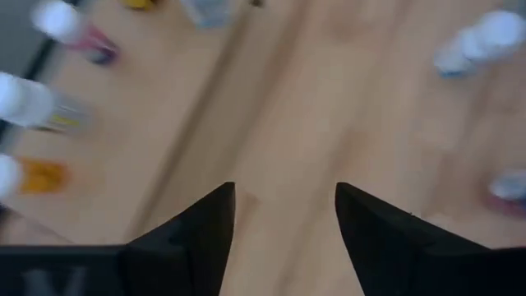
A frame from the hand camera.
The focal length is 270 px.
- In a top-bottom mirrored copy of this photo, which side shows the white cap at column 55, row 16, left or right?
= left
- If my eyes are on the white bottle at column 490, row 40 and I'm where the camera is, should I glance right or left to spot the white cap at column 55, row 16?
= left
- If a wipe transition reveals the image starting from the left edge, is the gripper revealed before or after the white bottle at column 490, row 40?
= before
